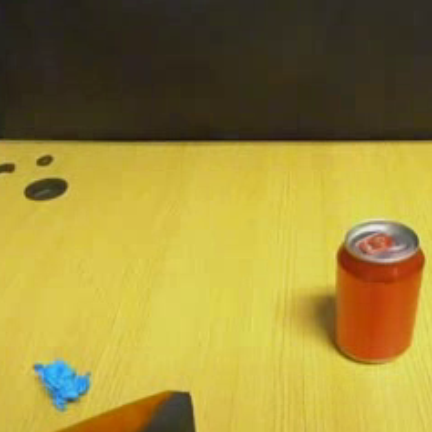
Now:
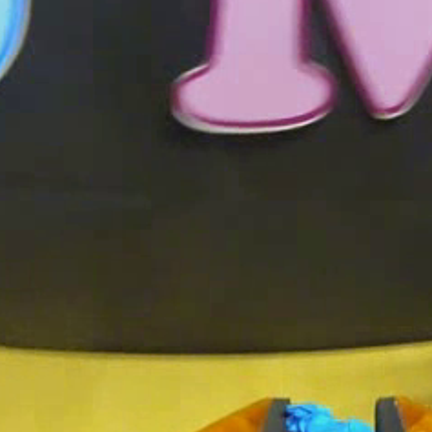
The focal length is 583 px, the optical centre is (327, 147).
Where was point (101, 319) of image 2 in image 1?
[209, 95]
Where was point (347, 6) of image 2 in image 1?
out of view
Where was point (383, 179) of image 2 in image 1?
out of view
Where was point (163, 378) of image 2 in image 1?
[255, 153]
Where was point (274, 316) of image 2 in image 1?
[353, 91]
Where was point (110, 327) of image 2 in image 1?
[216, 102]
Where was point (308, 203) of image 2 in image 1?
out of view
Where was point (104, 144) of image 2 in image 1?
out of view
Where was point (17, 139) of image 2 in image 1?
out of view
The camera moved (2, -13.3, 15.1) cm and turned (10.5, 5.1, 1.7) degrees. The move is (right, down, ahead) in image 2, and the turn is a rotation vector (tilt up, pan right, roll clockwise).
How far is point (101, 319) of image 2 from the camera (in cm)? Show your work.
Same point in image 1: (209, 95)
Lens distortion: too large to triangulate
Estimated depth: about 52.1 cm
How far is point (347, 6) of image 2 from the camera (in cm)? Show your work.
Same point in image 1: out of view, so can't triangulate
Estimated depth: about 41.1 cm
